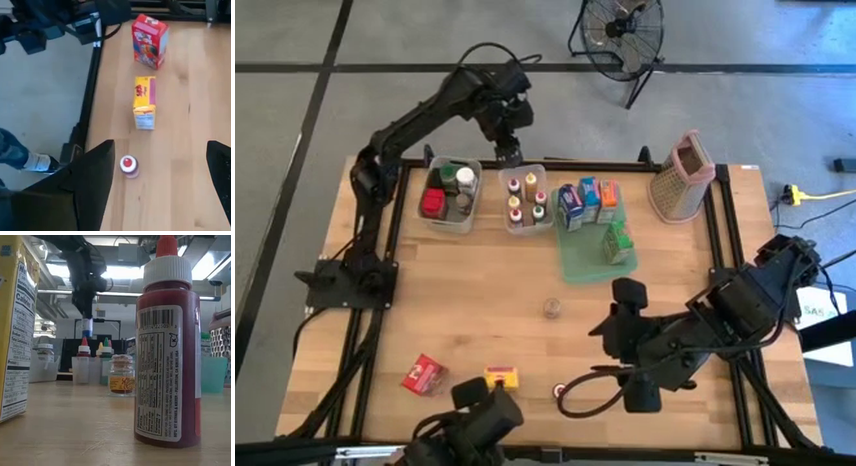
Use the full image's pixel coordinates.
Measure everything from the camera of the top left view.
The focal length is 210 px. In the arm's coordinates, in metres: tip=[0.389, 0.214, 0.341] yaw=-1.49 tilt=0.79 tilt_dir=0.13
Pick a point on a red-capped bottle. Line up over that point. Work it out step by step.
Red-capped bottle: pixel (128, 166)
Where the gripper would land: (157, 195)
Error right in the picture: about -0.049 m
Error up in the picture: about 0.039 m
Picture right, in the arm's axes = (cos(yaw), sin(yaw)) = (cos(-1.49), sin(-1.49)) = (0.081, -0.997)
Picture up, in the arm's axes = (-sin(yaw), cos(yaw)) = (0.997, 0.081)
Move = error right * picture right + error up * picture up = -0.049 * (0.081, -0.997) + 0.039 * (0.997, 0.081) = (0.035, 0.052) m
Goal = tip + move = (0.389, 0.214) + (0.035, 0.052) = (0.424, 0.266) m
Distance to move = sqrt(0.035^2 + 0.052^2) = 0.063 m
Lined up already (within 0.02 m)? 0.063 >= 0.02, so no
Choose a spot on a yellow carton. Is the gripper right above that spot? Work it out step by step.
Yellow carton: pixel (144, 103)
Where the gripper would land: (157, 195)
Error right in the picture: about -0.020 m
Error up in the picture: about 0.145 m
Picture right, in the arm's axes = (cos(yaw), sin(yaw)) = (cos(-1.49), sin(-1.49)) = (0.081, -0.997)
Picture up, in the arm's axes = (-sin(yaw), cos(yaw)) = (0.997, 0.081)
Move = error right * picture right + error up * picture up = -0.020 * (0.081, -0.997) + 0.145 * (0.997, 0.081) = (0.143, 0.032) m
Goal = tip + move = (0.389, 0.214) + (0.143, 0.032) = (0.532, 0.246) m
Distance to move = sqrt(0.143^2 + 0.032^2) = 0.147 m
Lined up (within 0.02 m)? 0.147 >= 0.02, so no
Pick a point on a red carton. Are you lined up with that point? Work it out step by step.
Red carton: pixel (150, 40)
Where the gripper would land: (157, 195)
Error right in the picture: about -0.008 m
Error up in the picture: about 0.315 m
Picture right, in the arm's axes = (cos(yaw), sin(yaw)) = (cos(-1.49), sin(-1.49)) = (0.081, -0.997)
Picture up, in the arm's axes = (-sin(yaw), cos(yaw)) = (0.997, 0.081)
Move = error right * picture right + error up * picture up = -0.008 * (0.081, -0.997) + 0.315 * (0.997, 0.081) = (0.313, 0.033) m
Goal = tip + move = (0.389, 0.214) + (0.313, 0.033) = (0.702, 0.247) m
Distance to move = sqrt(0.313^2 + 0.033^2) = 0.315 m
Lined up (within 0.02 m)? 0.315 >= 0.02, so no
